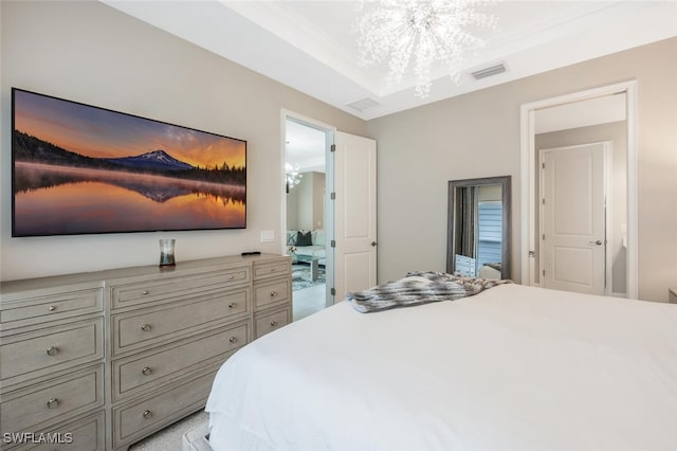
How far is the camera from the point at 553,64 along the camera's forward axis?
2662 mm

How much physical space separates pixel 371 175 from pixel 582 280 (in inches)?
137

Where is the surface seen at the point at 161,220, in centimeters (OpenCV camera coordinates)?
(-128, -3, 208)

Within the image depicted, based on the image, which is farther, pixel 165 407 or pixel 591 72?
pixel 591 72

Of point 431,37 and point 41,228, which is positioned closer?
point 41,228

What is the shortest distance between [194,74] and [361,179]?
7.27 feet

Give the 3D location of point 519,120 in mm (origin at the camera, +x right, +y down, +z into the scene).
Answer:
(1847, -1071, 2924)

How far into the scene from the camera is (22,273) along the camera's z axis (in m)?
1.59

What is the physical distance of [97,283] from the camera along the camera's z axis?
4.95 ft

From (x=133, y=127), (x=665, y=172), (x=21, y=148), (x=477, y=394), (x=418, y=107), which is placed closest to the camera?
(x=477, y=394)

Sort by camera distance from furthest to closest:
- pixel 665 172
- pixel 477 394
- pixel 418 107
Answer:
1. pixel 418 107
2. pixel 665 172
3. pixel 477 394

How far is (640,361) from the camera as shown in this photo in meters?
1.01

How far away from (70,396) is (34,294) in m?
0.54

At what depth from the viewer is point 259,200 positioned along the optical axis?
111 inches

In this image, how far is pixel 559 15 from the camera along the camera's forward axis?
2234mm

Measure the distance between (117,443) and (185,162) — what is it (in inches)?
70.8

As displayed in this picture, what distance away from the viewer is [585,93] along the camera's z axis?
102 inches

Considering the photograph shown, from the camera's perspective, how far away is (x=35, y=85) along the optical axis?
1636 mm

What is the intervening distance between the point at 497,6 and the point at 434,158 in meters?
1.58

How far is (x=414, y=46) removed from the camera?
2.48m

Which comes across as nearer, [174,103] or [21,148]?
[21,148]

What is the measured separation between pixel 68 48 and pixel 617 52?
4.11 meters

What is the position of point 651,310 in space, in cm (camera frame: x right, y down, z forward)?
(170, 46, 156)
